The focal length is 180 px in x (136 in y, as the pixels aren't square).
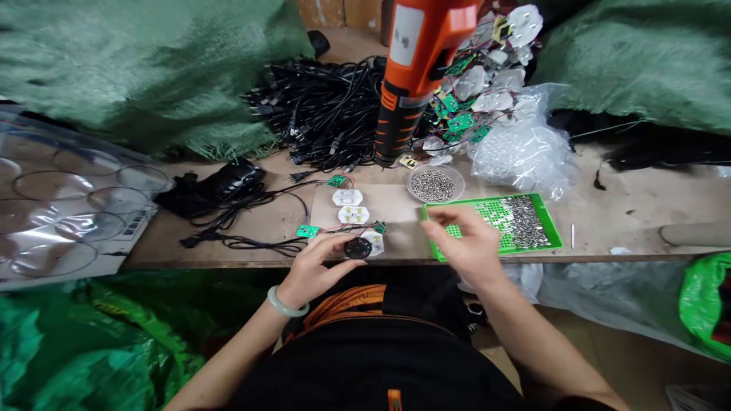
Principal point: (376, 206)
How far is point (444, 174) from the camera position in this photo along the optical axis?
389 mm

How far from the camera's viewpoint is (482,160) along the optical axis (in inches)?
14.11

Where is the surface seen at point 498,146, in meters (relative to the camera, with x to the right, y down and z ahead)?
(0.226, -0.148, 0.335)

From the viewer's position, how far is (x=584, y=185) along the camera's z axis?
42.5 centimetres

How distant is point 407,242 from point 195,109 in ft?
1.56

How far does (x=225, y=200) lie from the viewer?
0.36 metres

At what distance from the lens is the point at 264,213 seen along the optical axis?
15.44 inches

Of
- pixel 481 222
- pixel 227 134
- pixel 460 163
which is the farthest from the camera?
pixel 460 163

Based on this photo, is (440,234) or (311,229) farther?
(311,229)

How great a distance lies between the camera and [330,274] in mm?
261

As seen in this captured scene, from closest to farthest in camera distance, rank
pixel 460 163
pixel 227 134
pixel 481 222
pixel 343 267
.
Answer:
pixel 481 222, pixel 343 267, pixel 227 134, pixel 460 163

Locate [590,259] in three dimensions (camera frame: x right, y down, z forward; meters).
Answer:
(0.453, 0.149, 0.382)

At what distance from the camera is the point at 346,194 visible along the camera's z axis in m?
0.37

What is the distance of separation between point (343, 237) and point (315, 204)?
0.503 ft

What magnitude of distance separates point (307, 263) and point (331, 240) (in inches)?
2.00

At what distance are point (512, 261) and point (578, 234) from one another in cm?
18.4

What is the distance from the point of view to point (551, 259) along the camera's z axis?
37.0cm

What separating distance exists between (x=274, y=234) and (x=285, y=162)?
8.55 inches

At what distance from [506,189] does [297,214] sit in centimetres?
47.7

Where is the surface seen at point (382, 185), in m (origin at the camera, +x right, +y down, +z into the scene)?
(0.016, -0.062, 0.407)

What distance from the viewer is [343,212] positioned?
35.8 cm

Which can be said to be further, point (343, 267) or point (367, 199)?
point (367, 199)

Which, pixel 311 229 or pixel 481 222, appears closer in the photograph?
pixel 481 222
